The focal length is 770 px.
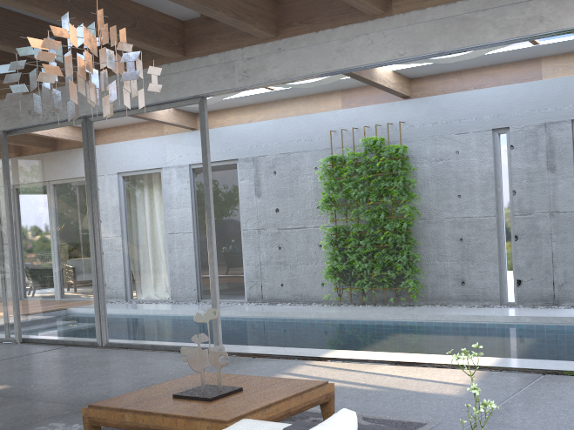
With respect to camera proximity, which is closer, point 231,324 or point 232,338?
point 232,338

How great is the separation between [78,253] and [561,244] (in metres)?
6.24

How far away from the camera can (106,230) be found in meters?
9.21

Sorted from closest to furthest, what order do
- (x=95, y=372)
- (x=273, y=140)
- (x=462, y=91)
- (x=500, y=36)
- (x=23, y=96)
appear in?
(x=500, y=36) < (x=95, y=372) < (x=23, y=96) < (x=462, y=91) < (x=273, y=140)

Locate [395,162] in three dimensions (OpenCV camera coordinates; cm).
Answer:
(158, -77, 1129)

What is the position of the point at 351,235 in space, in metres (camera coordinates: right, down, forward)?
(0.99, 0.31, 11.77)

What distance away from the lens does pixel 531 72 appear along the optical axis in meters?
10.5

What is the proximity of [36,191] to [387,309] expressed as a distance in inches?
198

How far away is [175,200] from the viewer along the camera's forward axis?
857 cm

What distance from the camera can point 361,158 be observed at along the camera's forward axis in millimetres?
11689

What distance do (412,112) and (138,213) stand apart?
181 inches

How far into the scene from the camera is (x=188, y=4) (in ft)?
21.7

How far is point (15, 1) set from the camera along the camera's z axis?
6545 millimetres

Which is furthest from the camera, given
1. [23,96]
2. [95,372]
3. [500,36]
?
[23,96]

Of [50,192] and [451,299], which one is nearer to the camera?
[50,192]

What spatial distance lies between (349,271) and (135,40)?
5.52 meters

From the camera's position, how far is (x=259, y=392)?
4.60m

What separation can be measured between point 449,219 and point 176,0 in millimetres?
5925

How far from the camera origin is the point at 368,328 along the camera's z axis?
32.2ft

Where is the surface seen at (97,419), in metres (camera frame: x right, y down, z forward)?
(-1.10, 1.19, 4.49)

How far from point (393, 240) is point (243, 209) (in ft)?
9.95

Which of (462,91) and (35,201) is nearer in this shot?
(35,201)

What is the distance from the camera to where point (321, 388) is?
467 cm
